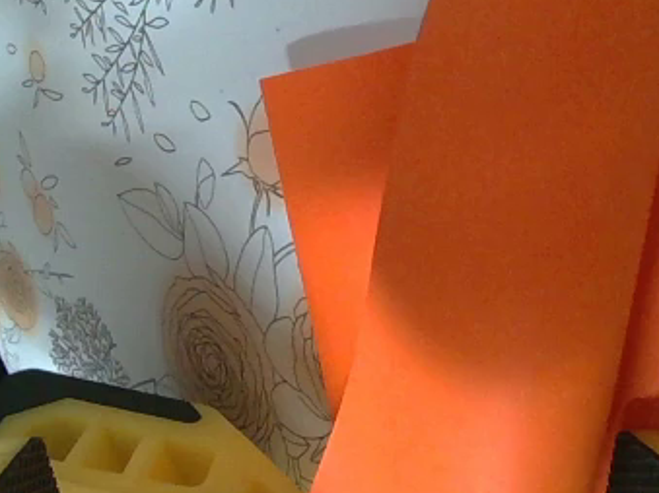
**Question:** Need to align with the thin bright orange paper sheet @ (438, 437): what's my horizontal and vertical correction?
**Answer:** Right by 1.3cm, up by 0.2cm.

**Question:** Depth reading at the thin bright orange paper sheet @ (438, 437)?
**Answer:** 9.5cm.

